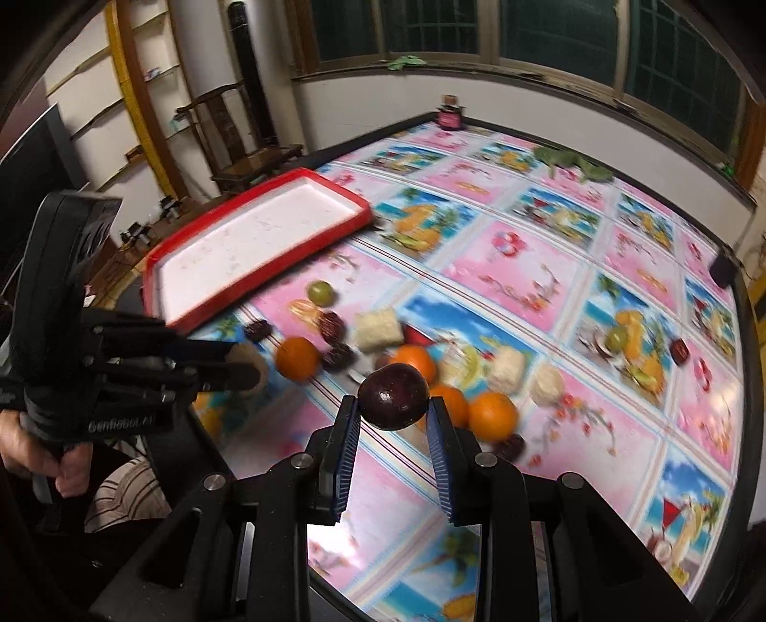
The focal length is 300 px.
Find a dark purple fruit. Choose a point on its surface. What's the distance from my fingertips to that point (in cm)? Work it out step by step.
Where the fingertips would meet: pixel (393, 410), depth ≈ 12.9 cm
Dark purple fruit: pixel (394, 396), depth ≈ 11.3 cm
Forward = object depth - fingertip depth = 11.3 - 12.9 = -1.6 cm
Right of the fingertips ≈ 0.0 cm
Down from the fingertips ≈ -1.0 cm
Distance = √(forward² + right² + down²) = √((-1.6)² + 0.0² + (-1.0)²) = 1.9 cm
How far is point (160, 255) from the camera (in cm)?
34.3
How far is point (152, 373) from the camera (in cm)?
10.5
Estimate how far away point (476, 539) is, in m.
0.154
